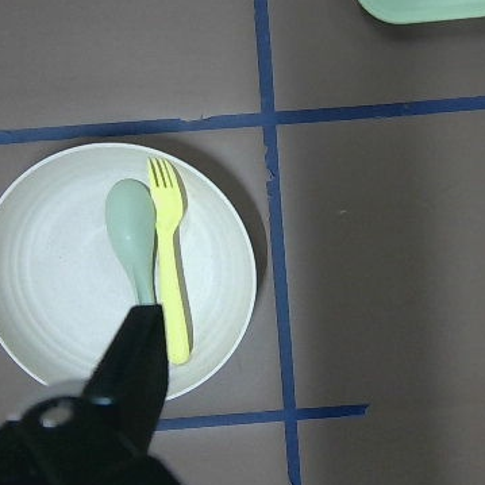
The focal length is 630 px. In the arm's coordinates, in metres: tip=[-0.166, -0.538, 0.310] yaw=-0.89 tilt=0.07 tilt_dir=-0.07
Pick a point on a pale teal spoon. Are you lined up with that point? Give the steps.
Pale teal spoon: pixel (130, 212)
Where the gripper would land: (313, 153)
Offset right in the picture ≈ -0.133 m
Offset up in the picture ≈ -0.038 m
Picture right, in the arm's axes = (cos(yaw), sin(yaw)) = (cos(-0.89), sin(-0.89)) = (0.629, -0.777)
Picture up, in the arm's axes = (-sin(yaw), cos(yaw)) = (0.777, 0.629)
Move = offset right * picture right + offset up * picture up = -0.133 * (0.629, -0.777) + (-0.038) * (0.777, 0.629) = (-0.113, 0.079) m
New position = tip + move = (-0.166, -0.538) + (-0.113, 0.079) = (-0.279, -0.459) m
Distance to move = sqrt((-0.113)^2 + 0.079^2) = 0.138 m
Lined up (within 0.02 m)? 0.138 >= 0.02, so no
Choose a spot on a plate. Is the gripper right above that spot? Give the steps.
Plate: pixel (56, 287)
Where the gripper would land: (313, 153)
Offset right in the picture ≈ -0.196 m
Offset up in the picture ≈ -0.097 m
Picture right, in the arm's axes = (cos(yaw), sin(yaw)) = (cos(-0.89), sin(-0.89)) = (0.629, -0.777)
Picture up, in the arm's axes = (-sin(yaw), cos(yaw)) = (0.777, 0.629)
Move = offset right * picture right + offset up * picture up = -0.196 * (0.629, -0.777) + (-0.097) * (0.777, 0.629) = (-0.199, 0.091) m
New position = tip + move = (-0.166, -0.538) + (-0.199, 0.091) = (-0.365, -0.447) m
Distance to move = sqrt((-0.199)^2 + 0.091^2) = 0.219 m
Lined up (within 0.02 m)? 0.219 >= 0.02, so no
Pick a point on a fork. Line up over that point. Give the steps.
Fork: pixel (166, 192)
Where the gripper would land: (313, 153)
Offset right in the picture ≈ -0.106 m
Offset up in the picture ≈ -0.025 m
Picture right, in the arm's axes = (cos(yaw), sin(yaw)) = (cos(-0.89), sin(-0.89)) = (0.629, -0.777)
Picture up, in the arm's axes = (-sin(yaw), cos(yaw)) = (0.777, 0.629)
Move = offset right * picture right + offset up * picture up = -0.106 * (0.629, -0.777) + (-0.025) * (0.777, 0.629) = (-0.086, 0.067) m
New position = tip + move = (-0.166, -0.538) + (-0.086, 0.067) = (-0.252, -0.471) m
Distance to move = sqrt((-0.086)^2 + 0.067^2) = 0.109 m
Lined up before the move (within 0.02 m)? 0.109 >= 0.02, so no
